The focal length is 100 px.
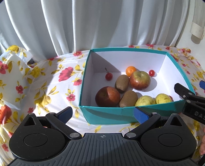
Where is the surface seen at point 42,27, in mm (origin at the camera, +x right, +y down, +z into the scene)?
(-294, -279, 337)

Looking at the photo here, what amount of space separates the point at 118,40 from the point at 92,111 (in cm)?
44.3

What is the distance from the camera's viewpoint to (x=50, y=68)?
0.423 metres

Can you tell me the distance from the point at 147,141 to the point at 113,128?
7.95 inches

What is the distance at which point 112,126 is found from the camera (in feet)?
0.784

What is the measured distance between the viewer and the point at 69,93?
321mm

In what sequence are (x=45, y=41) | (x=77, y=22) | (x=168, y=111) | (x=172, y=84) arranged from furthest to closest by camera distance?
(x=45, y=41) → (x=77, y=22) → (x=172, y=84) → (x=168, y=111)

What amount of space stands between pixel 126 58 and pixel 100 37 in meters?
0.215

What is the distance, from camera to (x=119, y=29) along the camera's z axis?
43.7 centimetres

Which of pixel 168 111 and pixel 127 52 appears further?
pixel 127 52

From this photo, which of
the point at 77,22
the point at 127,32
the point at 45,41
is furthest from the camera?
the point at 127,32

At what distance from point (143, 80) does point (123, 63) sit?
111mm

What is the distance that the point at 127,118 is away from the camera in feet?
0.664

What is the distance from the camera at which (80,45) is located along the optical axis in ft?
1.467

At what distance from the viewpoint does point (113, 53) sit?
31.2 cm

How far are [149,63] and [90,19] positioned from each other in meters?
0.316

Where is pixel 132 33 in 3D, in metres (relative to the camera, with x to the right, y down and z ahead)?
(0.168, -0.283, 0.461)

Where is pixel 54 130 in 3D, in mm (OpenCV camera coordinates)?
(-37, 36, 61)

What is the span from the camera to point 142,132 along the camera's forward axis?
2.45 inches

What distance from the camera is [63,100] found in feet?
0.998

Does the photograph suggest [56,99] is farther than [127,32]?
No

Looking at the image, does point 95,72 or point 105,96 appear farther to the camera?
point 95,72

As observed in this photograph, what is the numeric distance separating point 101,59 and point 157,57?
0.211 m
